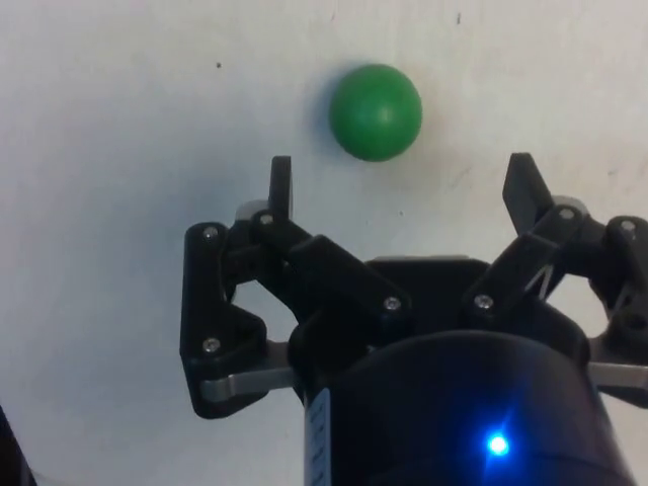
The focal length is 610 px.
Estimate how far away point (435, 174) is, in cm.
33.4
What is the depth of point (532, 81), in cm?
30.4
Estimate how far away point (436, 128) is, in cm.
31.7
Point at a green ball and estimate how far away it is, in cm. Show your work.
Pixel: (377, 112)
Opposite edges: (375, 64), (375, 161)
Apparent size = 161 - 64 = 97 px
Real size: about 4.3 cm
Depth = focal length * real size / apparent size = 610 * 4.3 / 97 = 27.0 cm
